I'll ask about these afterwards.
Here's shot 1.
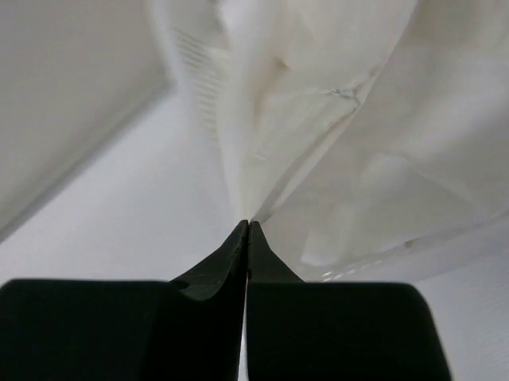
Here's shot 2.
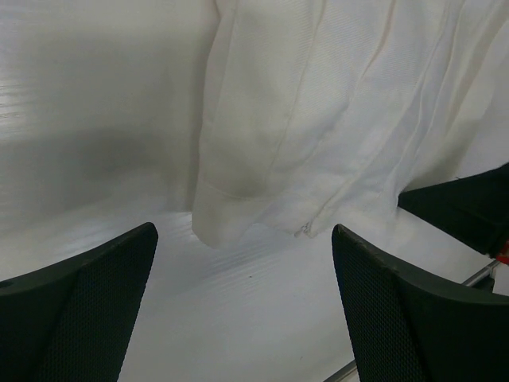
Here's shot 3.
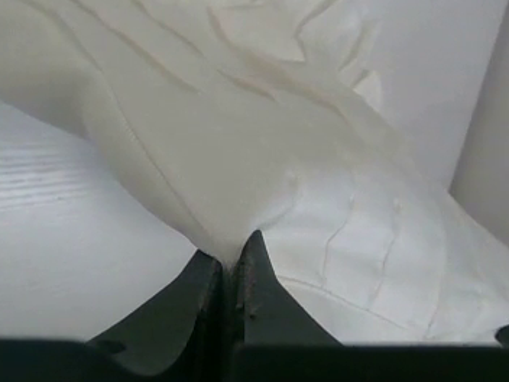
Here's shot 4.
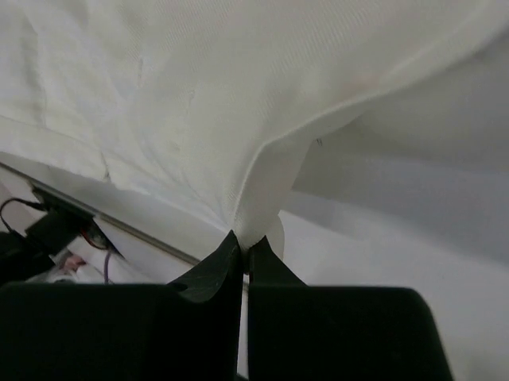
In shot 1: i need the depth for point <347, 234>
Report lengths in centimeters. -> approximately 31 centimetres
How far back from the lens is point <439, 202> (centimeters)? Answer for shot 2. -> approximately 27 centimetres
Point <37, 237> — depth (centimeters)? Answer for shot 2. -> approximately 15 centimetres
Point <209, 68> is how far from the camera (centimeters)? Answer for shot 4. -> approximately 15 centimetres
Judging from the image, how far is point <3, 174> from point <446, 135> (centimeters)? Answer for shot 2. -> approximately 35 centimetres
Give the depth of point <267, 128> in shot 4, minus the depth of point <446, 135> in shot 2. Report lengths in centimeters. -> -16 centimetres
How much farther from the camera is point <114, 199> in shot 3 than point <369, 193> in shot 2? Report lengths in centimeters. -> 10 centimetres
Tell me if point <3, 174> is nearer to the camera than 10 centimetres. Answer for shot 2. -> nope
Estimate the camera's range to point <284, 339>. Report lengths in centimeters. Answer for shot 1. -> approximately 3 centimetres
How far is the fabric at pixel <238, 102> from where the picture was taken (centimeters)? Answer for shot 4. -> approximately 15 centimetres
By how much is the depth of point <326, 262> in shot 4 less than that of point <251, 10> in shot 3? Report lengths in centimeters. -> 13 centimetres
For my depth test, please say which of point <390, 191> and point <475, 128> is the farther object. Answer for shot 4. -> point <390, 191>
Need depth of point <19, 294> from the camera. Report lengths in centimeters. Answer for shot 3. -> approximately 33 centimetres
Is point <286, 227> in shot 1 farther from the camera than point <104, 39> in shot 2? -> yep
